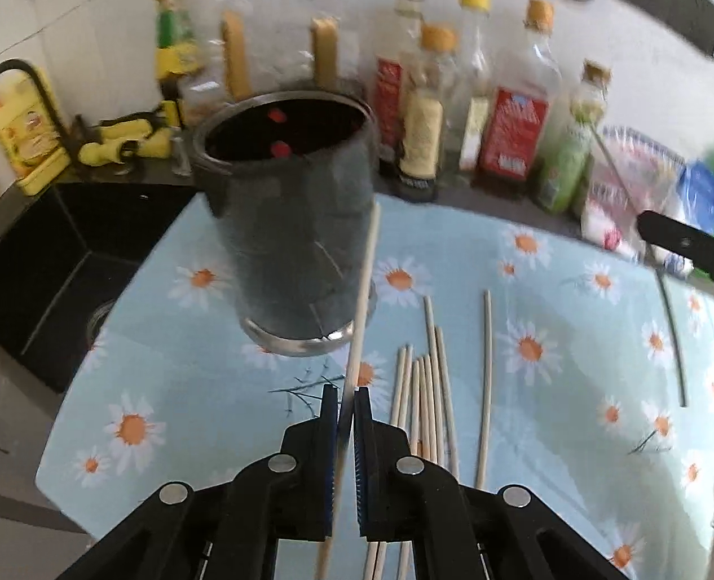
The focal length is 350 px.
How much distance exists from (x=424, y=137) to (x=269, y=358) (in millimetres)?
257

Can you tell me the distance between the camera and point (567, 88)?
0.305 m

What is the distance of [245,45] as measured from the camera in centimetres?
28.1

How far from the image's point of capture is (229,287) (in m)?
0.306

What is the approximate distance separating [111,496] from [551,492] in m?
0.334

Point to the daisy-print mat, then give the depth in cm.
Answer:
(569,350), 27.5 cm

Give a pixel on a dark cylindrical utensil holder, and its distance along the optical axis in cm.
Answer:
[287, 215], 16.8 cm

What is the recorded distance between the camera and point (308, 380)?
25.4 cm

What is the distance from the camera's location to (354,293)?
248 millimetres

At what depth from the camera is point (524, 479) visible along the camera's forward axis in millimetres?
206

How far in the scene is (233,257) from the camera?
20.7 centimetres

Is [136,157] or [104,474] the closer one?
[104,474]

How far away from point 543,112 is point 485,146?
85 millimetres

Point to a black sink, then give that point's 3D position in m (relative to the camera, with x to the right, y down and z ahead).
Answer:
[56, 271], at (-0.608, -0.049, 0.510)

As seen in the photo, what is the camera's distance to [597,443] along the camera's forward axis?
0.719ft

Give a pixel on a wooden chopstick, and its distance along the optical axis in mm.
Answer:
[364, 294], 153 mm

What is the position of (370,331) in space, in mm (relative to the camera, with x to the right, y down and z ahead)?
(11, 34, 283)

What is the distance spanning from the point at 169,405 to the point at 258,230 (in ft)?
0.537

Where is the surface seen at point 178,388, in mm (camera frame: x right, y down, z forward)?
(-142, 77, 242)

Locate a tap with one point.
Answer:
[53, 115]

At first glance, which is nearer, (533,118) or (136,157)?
(533,118)

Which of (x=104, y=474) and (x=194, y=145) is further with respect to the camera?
(x=104, y=474)
